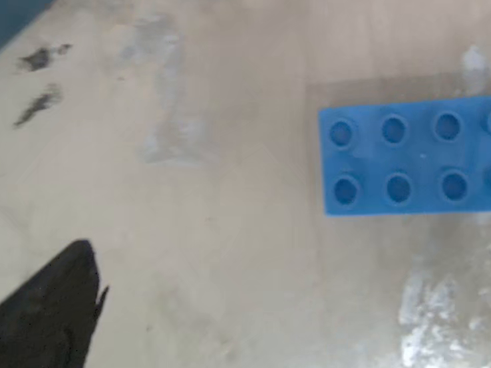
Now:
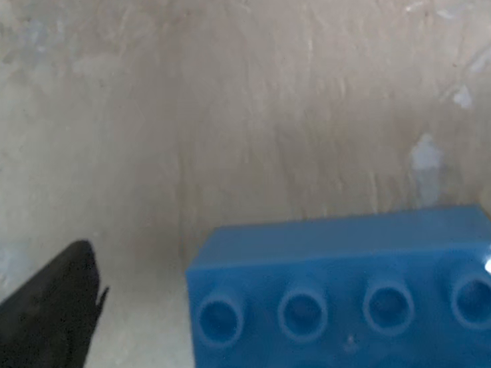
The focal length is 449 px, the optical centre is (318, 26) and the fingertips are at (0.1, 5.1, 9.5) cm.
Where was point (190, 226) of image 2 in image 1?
[312, 106]
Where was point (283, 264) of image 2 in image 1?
[380, 107]
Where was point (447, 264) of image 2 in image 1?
[486, 107]
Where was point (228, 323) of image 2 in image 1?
[346, 136]
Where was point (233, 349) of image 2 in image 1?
[349, 152]
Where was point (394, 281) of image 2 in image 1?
[451, 111]
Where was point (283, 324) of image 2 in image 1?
[381, 135]
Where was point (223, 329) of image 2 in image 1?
[343, 139]
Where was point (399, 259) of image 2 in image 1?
[454, 104]
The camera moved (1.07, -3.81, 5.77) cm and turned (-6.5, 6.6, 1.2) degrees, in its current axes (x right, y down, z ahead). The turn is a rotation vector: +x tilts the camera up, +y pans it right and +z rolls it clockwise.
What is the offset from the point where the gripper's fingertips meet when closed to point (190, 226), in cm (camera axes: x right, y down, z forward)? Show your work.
Same point in image 1: (312, 106)
Lens distortion: small
Without the rotation = (312, 106) rotated by (6.5, -6.6, -1.2) degrees = (261, 55)
Shift in y = 55 − 226 = -171 px
Pixels from centre = 55 − 26 = 29 px
Depth = (focal length × move down − pixels from centre × move ahead) / shift = (449 × (-3.81) − 29 × 5.77) / (-171) = (-1710.69 − 167.33) / (-171) = -1878.02 / (-171) = 11.0 cm
Right of the camera ≈ -3.1 cm
Down from the camera ≈ 4.6 cm
From the fingertips = (right, down, depth) − fingertips = (-3.1, 4.6, 11.0) − (0.1, 5.1, 9.5) = (-3.2, -0.5, 1.5) cm
If I closed now, would that point be between the fingertips? no
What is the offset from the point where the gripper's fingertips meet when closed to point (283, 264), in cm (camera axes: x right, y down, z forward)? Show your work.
Same point in image 1: (380, 107)
Lens distortion: small
Without the rotation = (380, 107) rotated by (6.5, -6.6, -1.2) degrees = (328, 54)
Shift in y = 54 − 264 = -210 px
Pixels from centre = 54 − 26 = 28 px
Depth = (focal length × move down − pixels from centre × move ahead) / shift = (449 × (-3.81) − 28 × 5.77) / (-210) = (-1710.69 − 161.56) / (-210) = -1872.25 / (-210) = 8.9 cm
Right of the camera ≈ -0.7 cm
Down from the camera ≈ 4.4 cm
From the fingertips = (right, down, depth) − fingertips = (-0.7, 4.4, 8.9) − (0.1, 5.1, 9.5) = (-0.8, -0.7, -0.6) cm
If I closed now, would that point be between the fingertips? yes
